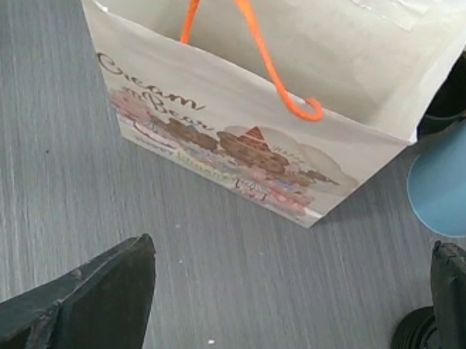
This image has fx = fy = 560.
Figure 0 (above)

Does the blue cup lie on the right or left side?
right

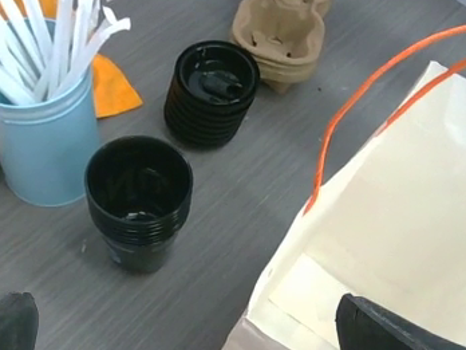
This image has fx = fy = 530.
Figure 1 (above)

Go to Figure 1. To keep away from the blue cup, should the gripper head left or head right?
right

